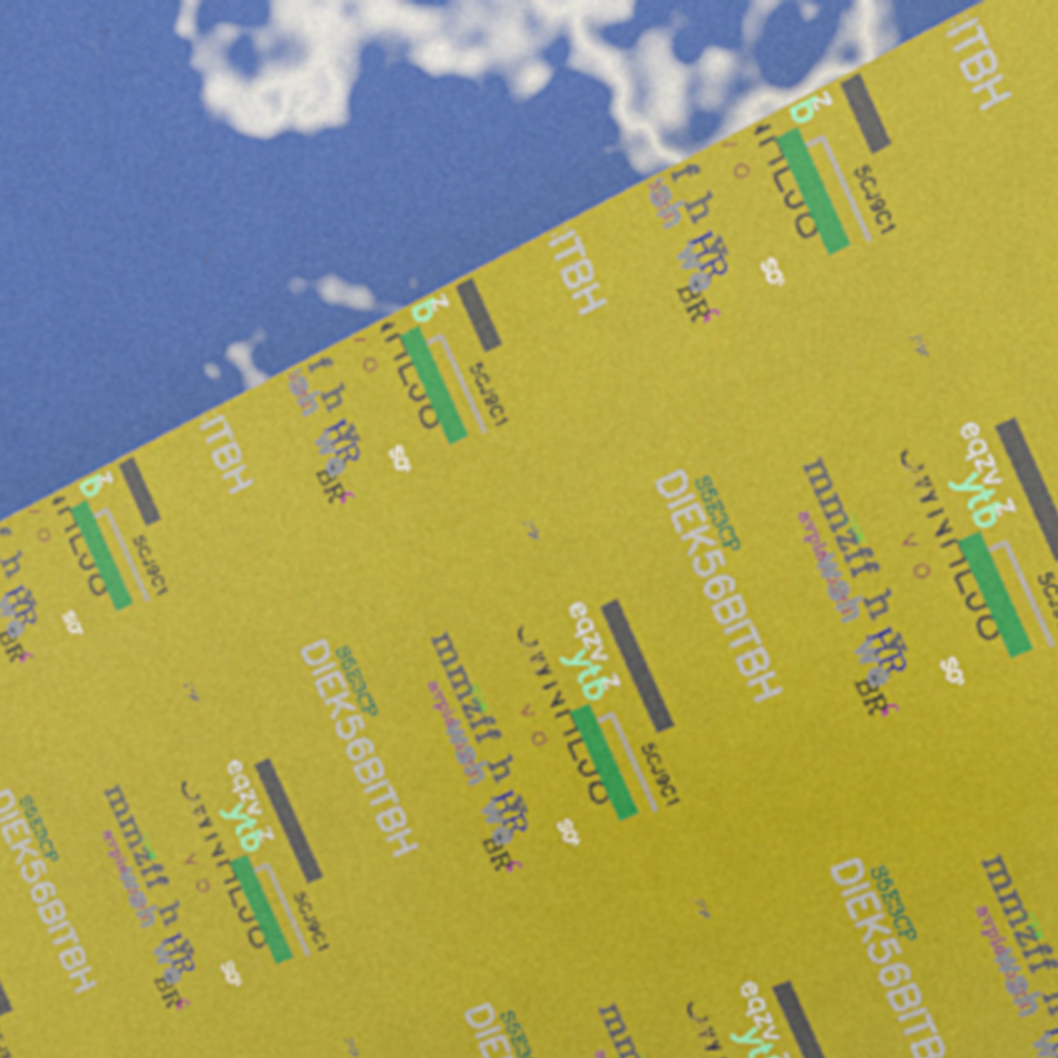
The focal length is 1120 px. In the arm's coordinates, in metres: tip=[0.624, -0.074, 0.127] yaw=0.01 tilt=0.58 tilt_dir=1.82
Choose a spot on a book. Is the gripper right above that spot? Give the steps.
Book: at (715, 685)
Going straight down, the gripper lands at: (680, 717)
Offset right in the picture ≈ 0.005 m
Offset up in the picture ≈ 0.004 m
Picture right, in the arm's axes = (cos(yaw), sin(yaw)) = (cos(0.01), sin(0.01)) = (1.000, 0.010)
Picture up, in the arm's axes = (-sin(yaw), cos(yaw)) = (-0.010, 1.000)
Move = offset right × picture right + offset up × picture up = 0.005 × (1.000, 0.010) + 0.004 × (-0.010, 1.000) = (0.005, 0.004) m
Target = tip + move = (0.624, -0.074) + (0.005, 0.004) = (0.629, -0.070) m
Length of the move = √(0.005² + 0.004²) = 0.006 m
Lined up (within 0.02 m)? 0.006 < 0.02, so yes
